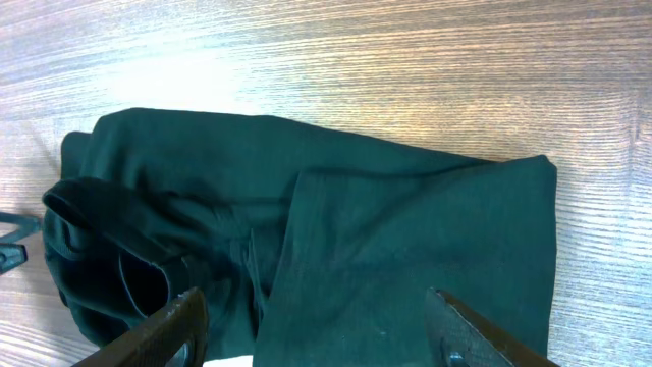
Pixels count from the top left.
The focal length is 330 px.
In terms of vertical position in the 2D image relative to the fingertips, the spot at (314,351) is further down.
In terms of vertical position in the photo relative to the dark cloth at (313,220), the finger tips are further down.
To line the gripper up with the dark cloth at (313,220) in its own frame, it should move 7 mm to the left and 46 mm down.
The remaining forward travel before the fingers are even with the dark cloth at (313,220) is 122 mm.
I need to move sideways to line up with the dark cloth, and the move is 7 mm to the left.
